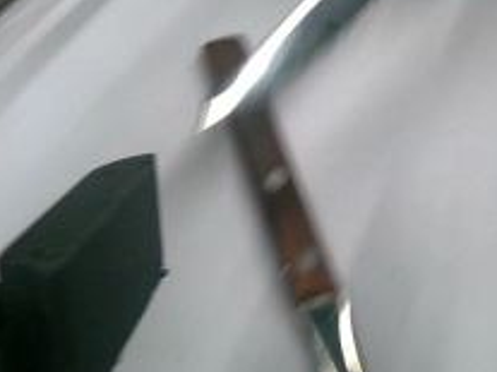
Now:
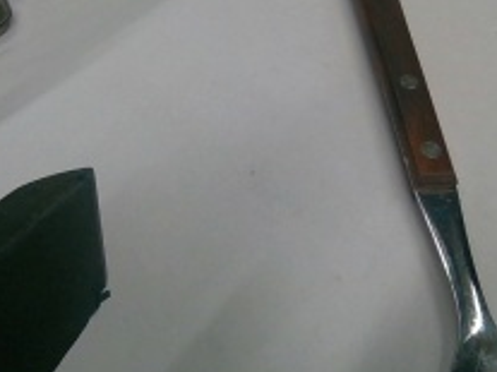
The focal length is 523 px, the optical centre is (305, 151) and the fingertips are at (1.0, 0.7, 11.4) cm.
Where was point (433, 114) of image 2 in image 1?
[305, 217]
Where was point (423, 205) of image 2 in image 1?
[311, 320]
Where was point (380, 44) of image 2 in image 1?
[240, 137]
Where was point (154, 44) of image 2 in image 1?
out of view
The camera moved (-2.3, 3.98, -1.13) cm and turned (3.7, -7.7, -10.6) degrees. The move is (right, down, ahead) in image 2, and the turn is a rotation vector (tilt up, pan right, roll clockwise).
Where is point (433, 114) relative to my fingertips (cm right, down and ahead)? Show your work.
Same point in image 1: (305, 217)
Lens distortion: small
With the camera's turn undone = (305, 217) rotated by (-3.7, 7.7, 10.6) degrees = (360, 258)
Disparity in y = 258 - 114 = 144 px
Pixels from centre = 258 - 151 = 107 px
Depth = (focal length * move down - pixels from centre * move ahead) / disparity = (523 * 3.98 - 107 * (-1.13)) / 144 = (2081.54 - (-120.91)) / 144 = 2202.45 / 144 = 15.3 cm
Right of the camera = (x - centre x) * depth / focal length = (433 - 305) * 15.3 / 523 = 3.7 cm
Down from the camera = (y - centre y) * depth / focal length = (114 - 151) * 15.3 / 523 = -1.1 cm
From the fingertips = (right, down, depth) - fingertips = (3.7, -1.1, 15.3) - (1.0, 0.7, 11.4) = (2.7, -1.8, 3.9) cm
Between the fingers? no
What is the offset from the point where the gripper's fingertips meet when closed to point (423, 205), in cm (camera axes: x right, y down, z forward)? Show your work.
Same point in image 1: (311, 320)
Lens distortion: small
With the camera's turn undone = (311, 320) rotated by (-3.7, 7.7, 10.6) degrees = (347, 364)
Disparity in y = 364 - 205 = 159 px
Pixels from centre = 364 - 151 = 213 px
Depth = (focal length * move down - pixels from centre * move ahead) / disparity = (523 * 3.98 - 213 * (-1.13)) / 159 = (2081.54 - (-240.69)) / 159 = 2322.23 / 159 = 14.6 cm
Right of the camera = (x - centre x) * depth / focal length = (423 - 305) * 14.6 / 523 = 3.3 cm
Down from the camera = (y - centre y) * depth / focal length = (205 - 151) * 14.6 / 523 = 1.5 cm
From the fingertips = (right, down, depth) - fingertips = (3.3, 1.5, 14.6) - (1.0, 0.7, 11.4) = (2.3, 0.8, 3.2) cm
Between the fingers? no
